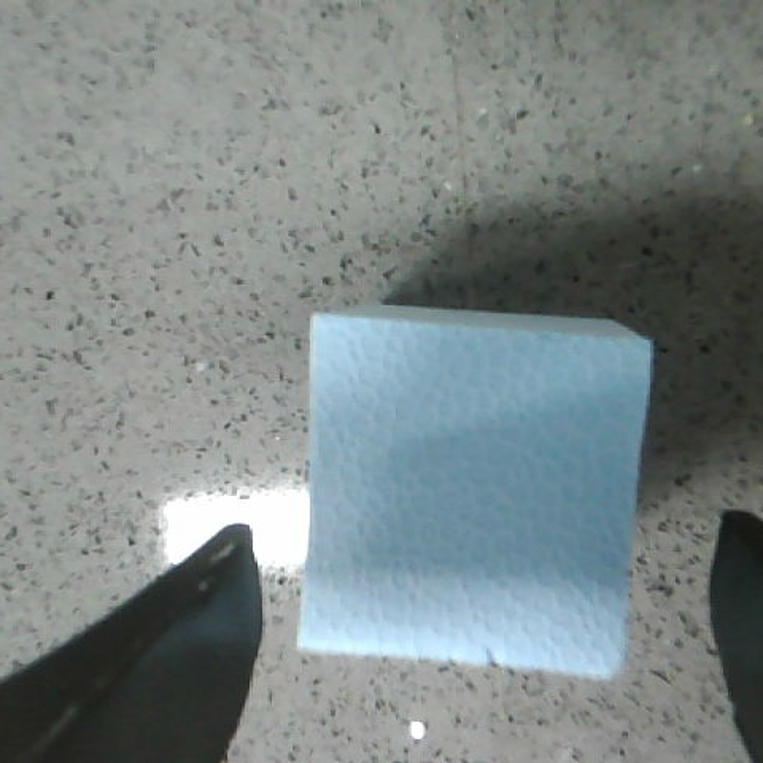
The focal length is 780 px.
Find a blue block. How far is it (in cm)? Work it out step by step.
Pixel: (479, 436)
Endpoints: (310, 474), (635, 501)
Span in the image = sqrt((635 - 310)**2 + (501 - 474)**2) = 326 px
Actual span ~ 5.9 cm
Depth = focal length * actual span / span in the image = 780 * 5.9 / 326 = 14.1 cm
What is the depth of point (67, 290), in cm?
20.3
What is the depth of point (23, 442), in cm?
20.7
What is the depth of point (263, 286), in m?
0.200
